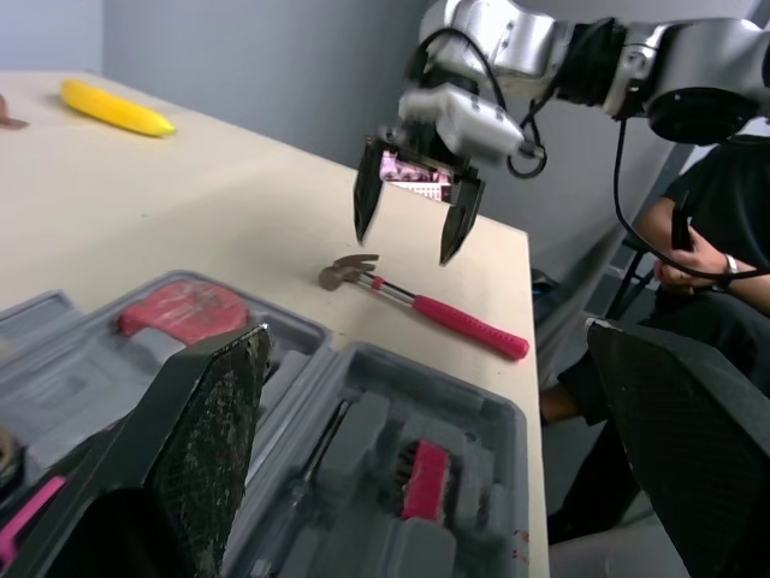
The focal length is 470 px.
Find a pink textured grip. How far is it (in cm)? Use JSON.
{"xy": [511, 346], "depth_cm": 37.2}
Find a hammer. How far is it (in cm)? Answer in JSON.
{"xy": [354, 267], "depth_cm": 40.7}
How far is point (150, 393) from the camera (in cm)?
6.7
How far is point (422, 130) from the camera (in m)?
0.313
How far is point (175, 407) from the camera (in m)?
0.063
